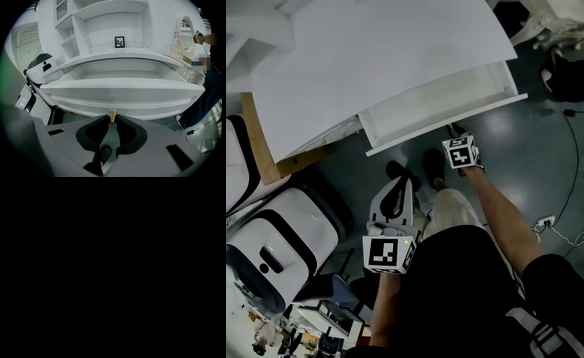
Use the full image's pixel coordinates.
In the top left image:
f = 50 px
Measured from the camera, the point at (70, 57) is 57.8 cm away.
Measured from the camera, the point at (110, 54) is 15.6 cm away.
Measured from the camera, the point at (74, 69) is 27.9 cm away.
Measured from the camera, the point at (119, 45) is 54.6 cm away.
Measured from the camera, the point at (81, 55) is 49.4 cm away.
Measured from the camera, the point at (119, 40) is 51.9 cm away.
